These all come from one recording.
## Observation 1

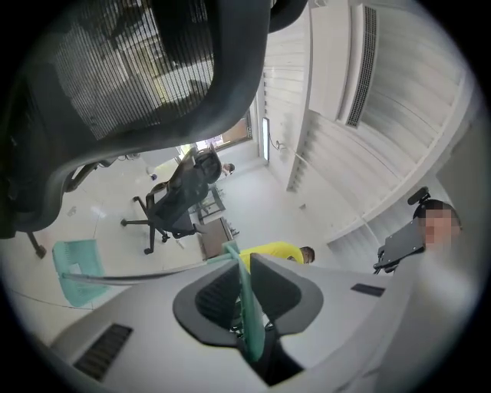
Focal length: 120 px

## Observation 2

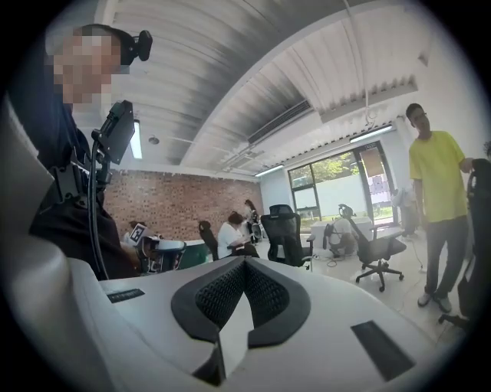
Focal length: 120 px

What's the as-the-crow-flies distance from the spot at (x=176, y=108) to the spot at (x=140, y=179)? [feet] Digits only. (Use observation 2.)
9.6
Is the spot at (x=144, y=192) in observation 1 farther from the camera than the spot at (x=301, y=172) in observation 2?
no
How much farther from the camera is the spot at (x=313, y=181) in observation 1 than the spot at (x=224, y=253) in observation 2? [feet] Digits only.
4.5
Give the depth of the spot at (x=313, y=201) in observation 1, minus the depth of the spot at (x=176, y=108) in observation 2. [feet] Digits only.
5.8
